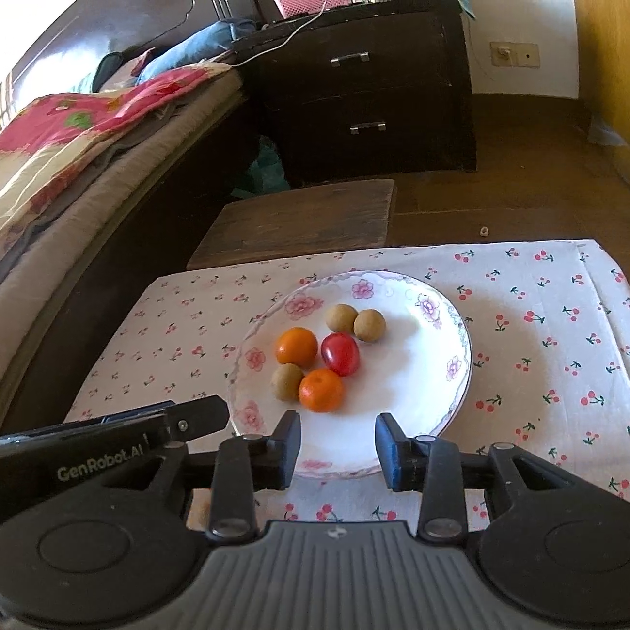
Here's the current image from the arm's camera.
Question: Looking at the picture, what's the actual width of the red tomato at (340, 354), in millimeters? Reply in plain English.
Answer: Approximately 29 mm.

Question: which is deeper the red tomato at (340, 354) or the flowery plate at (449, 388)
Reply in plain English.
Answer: The red tomato, by depth.

